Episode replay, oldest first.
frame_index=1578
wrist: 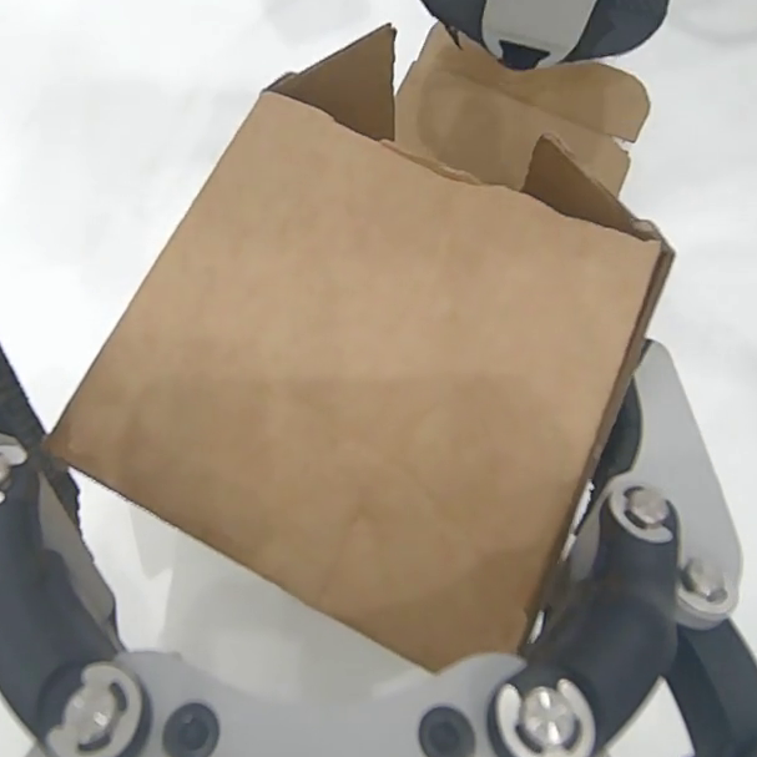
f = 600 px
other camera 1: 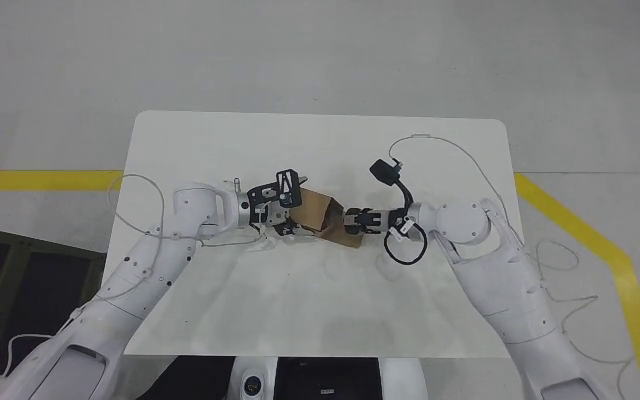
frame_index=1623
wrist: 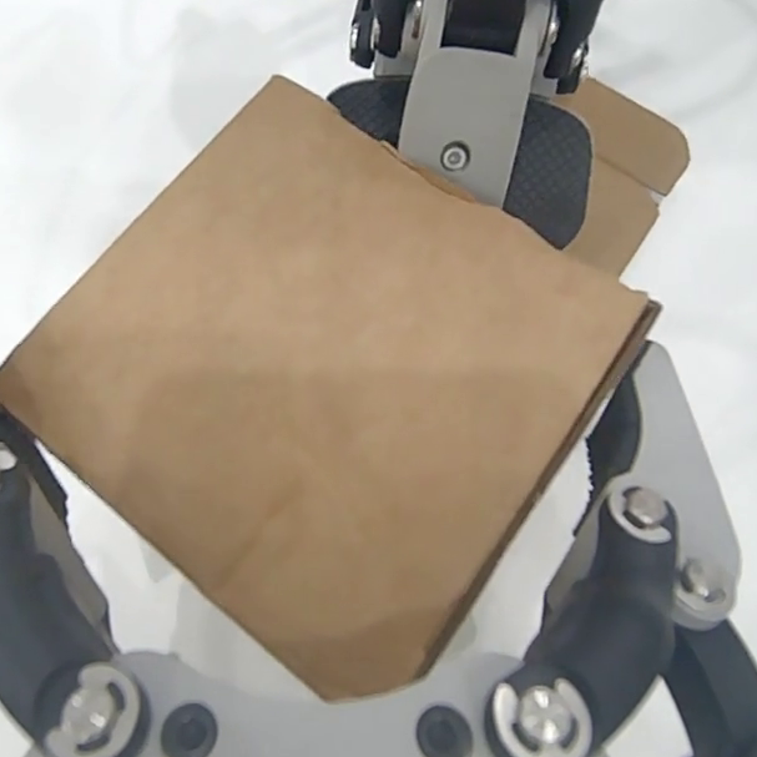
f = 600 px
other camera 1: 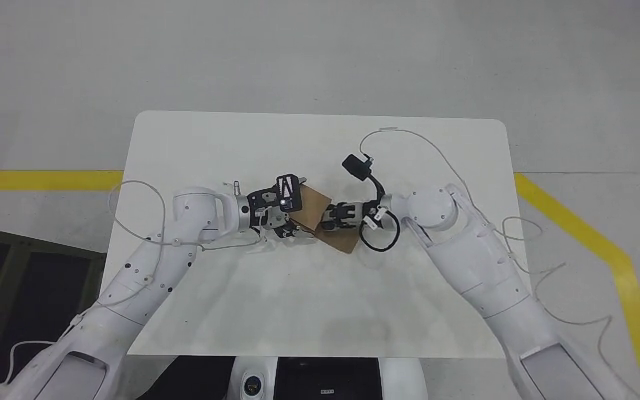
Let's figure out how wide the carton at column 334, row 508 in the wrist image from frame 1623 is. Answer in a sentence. The carton at column 334, row 508 in the wrist image from frame 1623 has a width of 81 mm.
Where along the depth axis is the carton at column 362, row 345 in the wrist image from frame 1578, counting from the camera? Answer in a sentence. The range from the camera to the carton at column 362, row 345 in the wrist image from frame 1578 is 96 mm.
